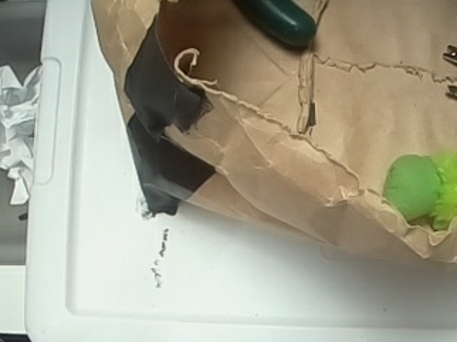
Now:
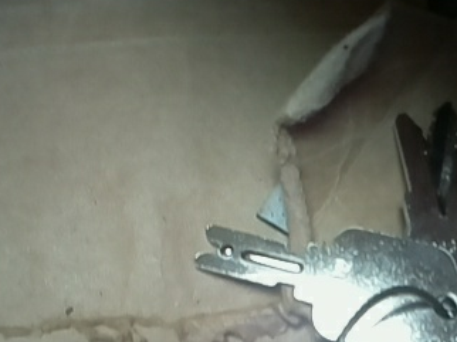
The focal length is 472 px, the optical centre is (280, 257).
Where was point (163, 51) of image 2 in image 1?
out of view
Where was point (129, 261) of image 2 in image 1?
[420, 51]
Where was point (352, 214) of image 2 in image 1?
out of view
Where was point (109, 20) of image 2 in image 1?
out of view
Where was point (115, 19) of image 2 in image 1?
out of view
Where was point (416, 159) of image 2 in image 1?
out of view
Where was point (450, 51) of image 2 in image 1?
out of view
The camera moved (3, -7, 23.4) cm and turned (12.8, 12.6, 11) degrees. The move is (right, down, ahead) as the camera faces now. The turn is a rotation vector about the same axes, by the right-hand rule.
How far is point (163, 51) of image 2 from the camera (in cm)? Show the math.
Same point in image 1: out of view, so can't triangulate
Estimated depth ≈ 10.3 cm
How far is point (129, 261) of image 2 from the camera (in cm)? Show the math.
Same point in image 1: (420, 51)
Lens distortion: small
Without the rotation = (420, 51) rotated by (-12.8, -12.6, -11) degrees = (279, 160)
Disparity in x = 279 - 129 = 150 px
Pixels from centre = 279 - 280 = -1 px
Depth = (focal length × move right - pixels from centre × move ahead) / disparity = (472 × 3 - (-1) × 23.4) / 150 = (1416 - (-23.4)) / 150 = 1439.4 / 150 = 9.6 cm
